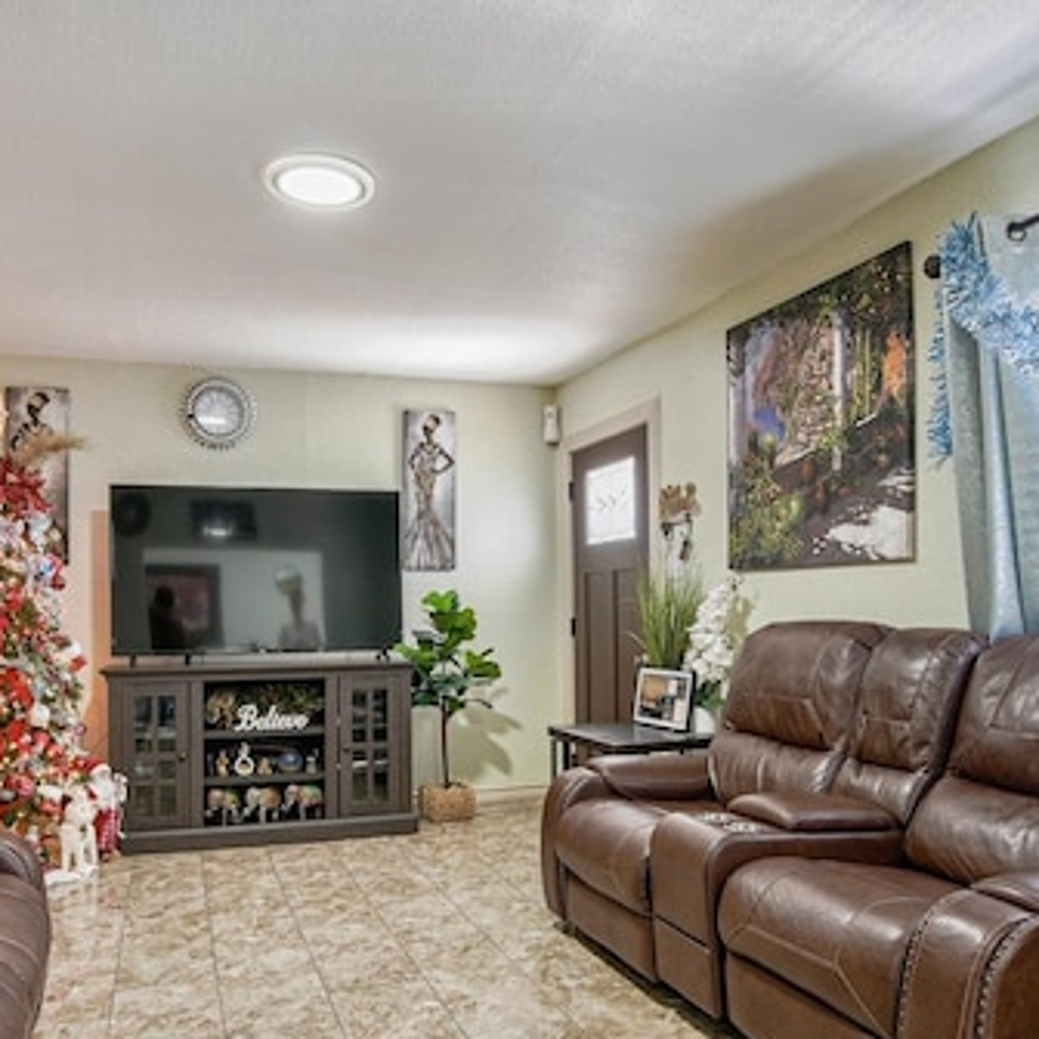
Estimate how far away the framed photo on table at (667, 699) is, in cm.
427.7
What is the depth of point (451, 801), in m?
5.324
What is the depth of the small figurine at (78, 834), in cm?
423.4
